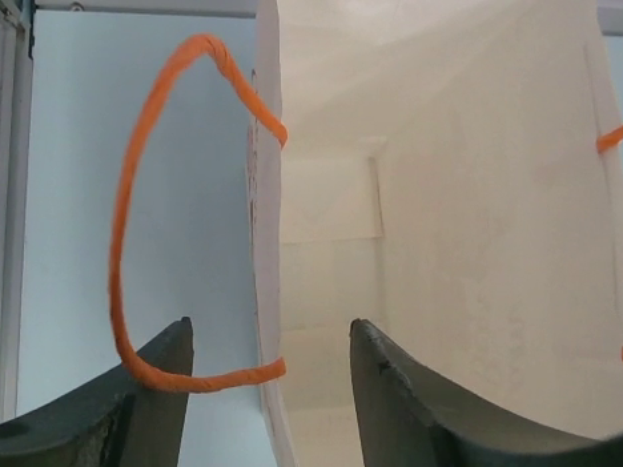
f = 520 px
depth at pixel (314, 156) (m) = 0.408
est. distance pixel (137, 28) to pixel (314, 156) (m) = 0.186
distance from pixel (233, 12) to pixel (155, 274) (m) = 0.230
